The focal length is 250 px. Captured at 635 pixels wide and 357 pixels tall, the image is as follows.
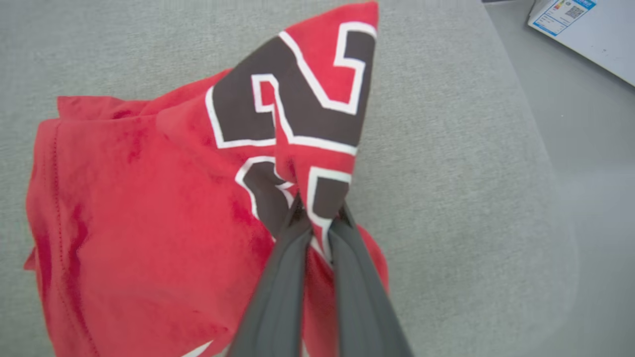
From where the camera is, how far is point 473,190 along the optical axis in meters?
0.181

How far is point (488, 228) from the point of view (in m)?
0.175

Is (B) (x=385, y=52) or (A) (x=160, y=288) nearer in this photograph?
(A) (x=160, y=288)

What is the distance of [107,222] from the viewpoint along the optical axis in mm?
147

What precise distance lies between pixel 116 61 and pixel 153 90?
47mm

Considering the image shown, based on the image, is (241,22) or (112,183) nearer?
(112,183)

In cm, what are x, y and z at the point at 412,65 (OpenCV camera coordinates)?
(8.1, -9.3, 20.2)

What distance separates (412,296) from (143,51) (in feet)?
0.930

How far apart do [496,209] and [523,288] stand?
5.8 centimetres

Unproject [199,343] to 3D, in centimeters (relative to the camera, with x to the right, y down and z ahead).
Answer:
(-7.2, 10.3, 14.5)

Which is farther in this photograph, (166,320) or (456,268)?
(456,268)

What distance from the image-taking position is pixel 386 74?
0.199 metres

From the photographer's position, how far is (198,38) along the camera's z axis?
0.660ft

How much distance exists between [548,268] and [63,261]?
1.082ft

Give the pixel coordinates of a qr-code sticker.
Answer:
[563, 11]

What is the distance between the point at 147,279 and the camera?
0.142 metres

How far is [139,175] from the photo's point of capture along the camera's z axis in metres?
0.152

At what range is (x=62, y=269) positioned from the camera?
14.2cm
